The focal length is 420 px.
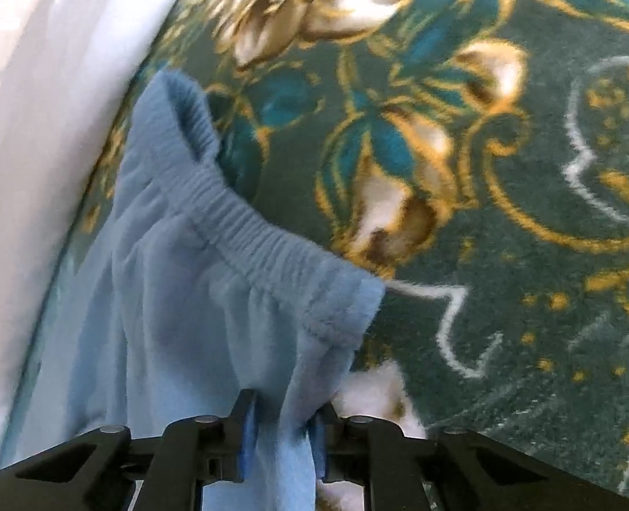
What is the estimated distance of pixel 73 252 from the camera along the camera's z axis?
348 mm

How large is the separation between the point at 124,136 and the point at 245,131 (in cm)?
16.5

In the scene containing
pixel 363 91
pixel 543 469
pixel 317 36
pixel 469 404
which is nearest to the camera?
pixel 543 469

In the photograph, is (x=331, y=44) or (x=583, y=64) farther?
(x=331, y=44)

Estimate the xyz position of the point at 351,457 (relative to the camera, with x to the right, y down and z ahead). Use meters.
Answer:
(0.009, 0.046, 0.090)

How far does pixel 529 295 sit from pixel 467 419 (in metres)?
0.043

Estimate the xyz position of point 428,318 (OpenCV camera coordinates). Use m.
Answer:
(0.037, 0.020, 0.135)

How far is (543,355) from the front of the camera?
0.355ft

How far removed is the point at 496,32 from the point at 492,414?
135 millimetres

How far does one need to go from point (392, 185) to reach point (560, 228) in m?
0.063

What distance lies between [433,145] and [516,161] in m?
0.032

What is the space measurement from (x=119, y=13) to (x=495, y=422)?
1.295 ft

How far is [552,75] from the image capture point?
120mm

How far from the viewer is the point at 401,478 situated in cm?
6.8

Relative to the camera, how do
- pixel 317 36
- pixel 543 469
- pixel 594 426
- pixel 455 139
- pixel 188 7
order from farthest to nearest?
pixel 188 7
pixel 317 36
pixel 455 139
pixel 594 426
pixel 543 469

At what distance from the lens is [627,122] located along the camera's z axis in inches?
4.01

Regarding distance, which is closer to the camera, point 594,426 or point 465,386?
point 594,426

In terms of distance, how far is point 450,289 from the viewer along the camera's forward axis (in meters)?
0.132

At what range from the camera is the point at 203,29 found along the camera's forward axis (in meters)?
0.278

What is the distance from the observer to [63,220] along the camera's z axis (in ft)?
1.141

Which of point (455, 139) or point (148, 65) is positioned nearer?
point (455, 139)

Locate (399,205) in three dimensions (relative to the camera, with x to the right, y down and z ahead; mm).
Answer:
(30, -18, 150)

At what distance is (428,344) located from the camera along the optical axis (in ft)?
0.437
